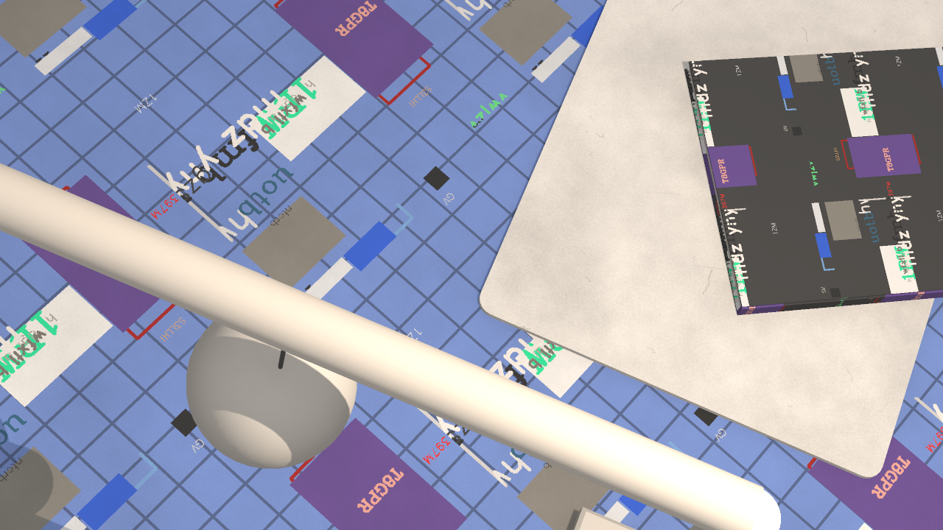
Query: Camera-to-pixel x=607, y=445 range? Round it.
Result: 53 cm
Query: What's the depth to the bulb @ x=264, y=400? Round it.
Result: 57 cm
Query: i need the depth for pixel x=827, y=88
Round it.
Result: 94 cm
